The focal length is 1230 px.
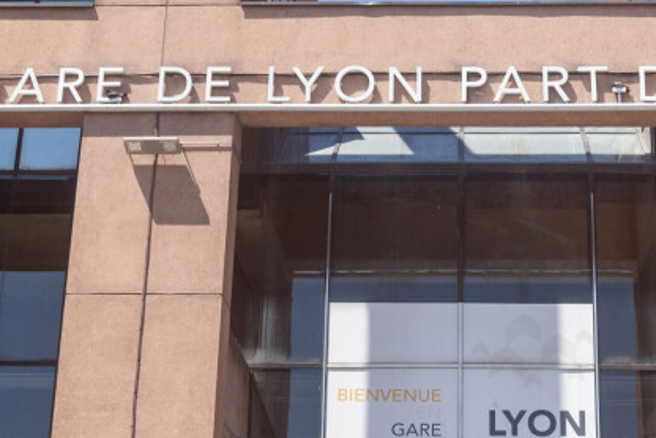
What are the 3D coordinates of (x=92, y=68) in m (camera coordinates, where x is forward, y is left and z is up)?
(16.32, 2.97, 1.91)

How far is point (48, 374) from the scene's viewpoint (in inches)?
719

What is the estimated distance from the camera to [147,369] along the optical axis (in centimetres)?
1479

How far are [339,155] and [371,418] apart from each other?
410cm

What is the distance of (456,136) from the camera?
1847 centimetres

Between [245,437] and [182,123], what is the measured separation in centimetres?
436

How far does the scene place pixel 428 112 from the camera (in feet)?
51.6

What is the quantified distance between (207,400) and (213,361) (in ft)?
1.57

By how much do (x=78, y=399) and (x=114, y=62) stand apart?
14.4 ft

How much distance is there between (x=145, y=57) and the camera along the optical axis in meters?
16.3

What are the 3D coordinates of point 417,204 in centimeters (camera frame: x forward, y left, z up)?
(1829, -133, 22)

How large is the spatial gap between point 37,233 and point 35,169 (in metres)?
1.04

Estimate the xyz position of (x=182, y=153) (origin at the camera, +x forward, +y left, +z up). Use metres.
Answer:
(15.75, 1.79, 0.81)

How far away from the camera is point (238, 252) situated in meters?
18.2

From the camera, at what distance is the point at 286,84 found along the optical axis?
631 inches

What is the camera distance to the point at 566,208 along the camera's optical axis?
1802cm

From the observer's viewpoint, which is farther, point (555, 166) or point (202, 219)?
point (555, 166)

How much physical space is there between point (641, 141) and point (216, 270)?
694cm

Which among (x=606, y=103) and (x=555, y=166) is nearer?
(x=606, y=103)

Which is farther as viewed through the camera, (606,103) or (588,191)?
(588,191)

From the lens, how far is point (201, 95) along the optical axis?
1602cm
